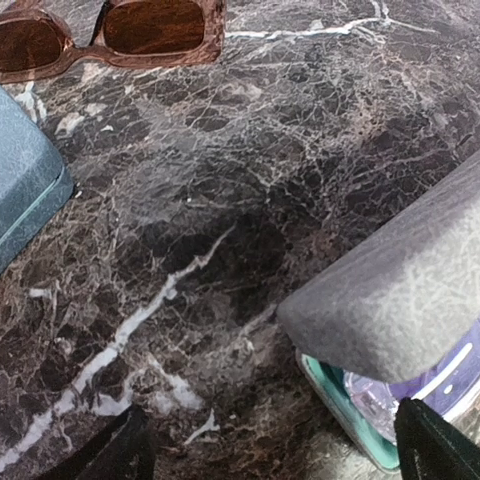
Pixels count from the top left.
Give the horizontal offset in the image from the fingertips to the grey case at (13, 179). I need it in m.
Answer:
left: 0.094
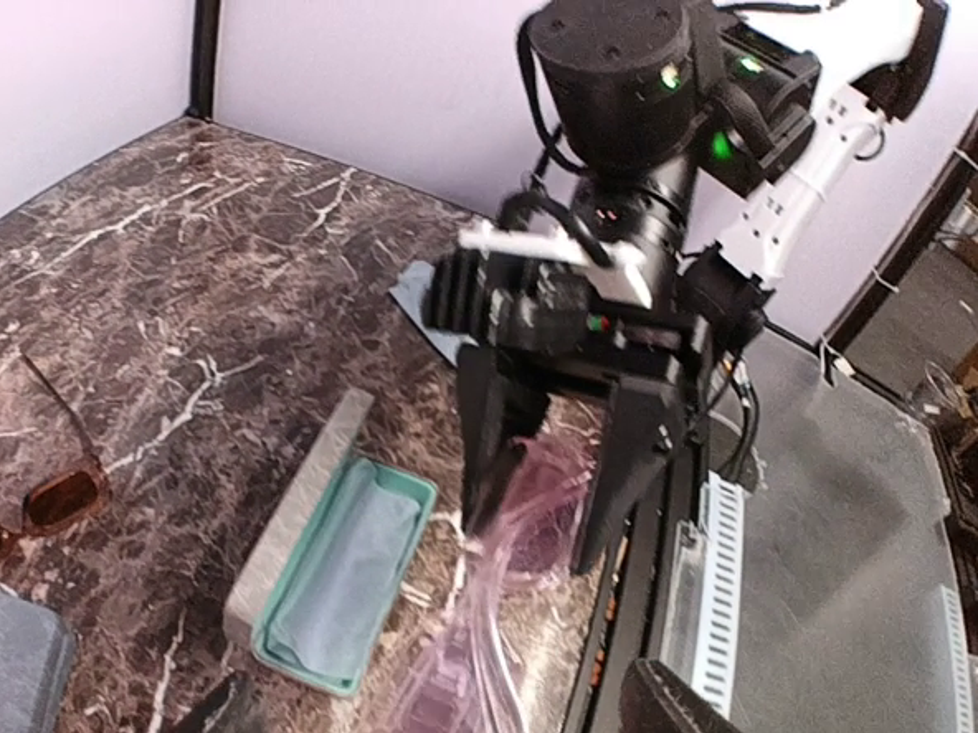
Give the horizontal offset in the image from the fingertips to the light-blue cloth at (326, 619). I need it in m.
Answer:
left: 0.069
